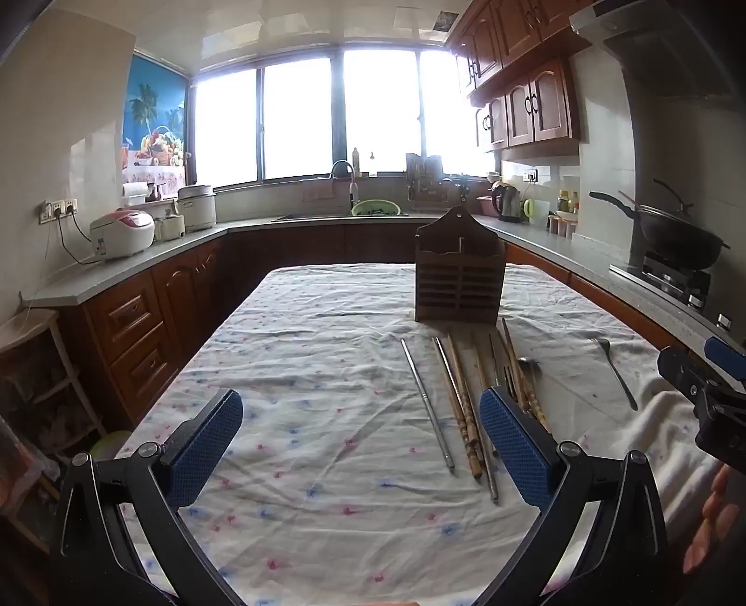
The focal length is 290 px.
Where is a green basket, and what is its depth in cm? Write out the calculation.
Location: (366, 207)
Edge pixels: (352, 208), (399, 207)
Size in the image = sqrt((399 - 352)**2 + (208 - 207)**2) = 47 px
Actual size ~ 30.3 cm
Distance = focal length * actual size / size in the image = 290 * 30.3 / 47 = 187.0 cm
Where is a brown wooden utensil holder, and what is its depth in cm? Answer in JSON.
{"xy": [459, 257], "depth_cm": 41.5}
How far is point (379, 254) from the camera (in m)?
1.60
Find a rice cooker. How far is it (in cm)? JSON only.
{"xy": [195, 198], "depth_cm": 150.3}
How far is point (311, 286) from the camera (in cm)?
63.3
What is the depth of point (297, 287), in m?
0.64
